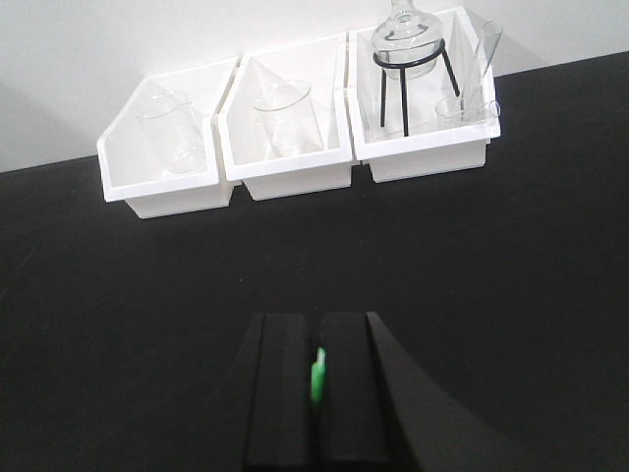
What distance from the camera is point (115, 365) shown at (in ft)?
1.560

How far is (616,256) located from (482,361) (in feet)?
0.527

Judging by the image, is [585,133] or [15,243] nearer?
[585,133]

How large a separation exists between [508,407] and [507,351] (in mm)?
47

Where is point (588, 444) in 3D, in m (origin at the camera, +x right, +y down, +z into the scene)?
(0.180, 0.149, 0.321)

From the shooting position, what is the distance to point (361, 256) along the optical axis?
50.3cm

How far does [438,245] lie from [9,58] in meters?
0.690

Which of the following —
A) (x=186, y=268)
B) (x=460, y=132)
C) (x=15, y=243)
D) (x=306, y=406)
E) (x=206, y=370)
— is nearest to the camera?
(x=306, y=406)

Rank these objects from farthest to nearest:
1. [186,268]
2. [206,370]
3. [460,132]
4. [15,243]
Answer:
[15,243] → [186,268] → [460,132] → [206,370]

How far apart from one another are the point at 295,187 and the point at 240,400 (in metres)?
0.520

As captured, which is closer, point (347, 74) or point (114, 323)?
point (114, 323)

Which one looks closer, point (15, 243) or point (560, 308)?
point (560, 308)

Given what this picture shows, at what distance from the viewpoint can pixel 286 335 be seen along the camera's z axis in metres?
0.110

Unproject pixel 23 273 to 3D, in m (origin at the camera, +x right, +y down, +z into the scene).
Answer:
(-0.374, 0.070, 0.628)

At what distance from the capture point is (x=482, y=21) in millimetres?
665

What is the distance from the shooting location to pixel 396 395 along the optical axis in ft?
0.271

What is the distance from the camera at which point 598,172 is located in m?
0.511

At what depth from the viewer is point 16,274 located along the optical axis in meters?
0.630

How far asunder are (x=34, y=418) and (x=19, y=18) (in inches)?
21.86

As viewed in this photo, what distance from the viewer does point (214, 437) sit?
0.074m

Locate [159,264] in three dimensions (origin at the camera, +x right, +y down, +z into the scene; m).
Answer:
(-0.182, 0.053, 0.575)

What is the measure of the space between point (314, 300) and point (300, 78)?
1.232ft

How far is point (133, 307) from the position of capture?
53.1cm
